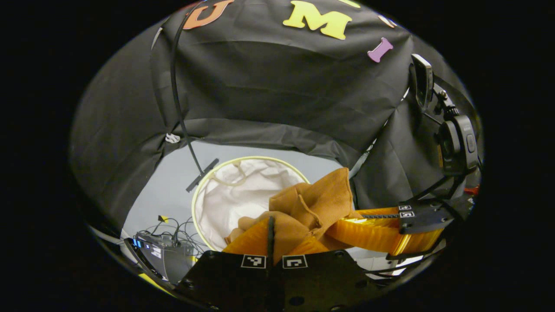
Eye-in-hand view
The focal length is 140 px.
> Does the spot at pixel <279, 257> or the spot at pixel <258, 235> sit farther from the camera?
the spot at pixel <258, 235>
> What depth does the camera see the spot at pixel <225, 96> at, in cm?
about 68.3 centimeters
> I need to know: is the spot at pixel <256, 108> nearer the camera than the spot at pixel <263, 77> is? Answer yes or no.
no
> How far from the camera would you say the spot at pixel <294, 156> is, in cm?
about 123.1 centimeters
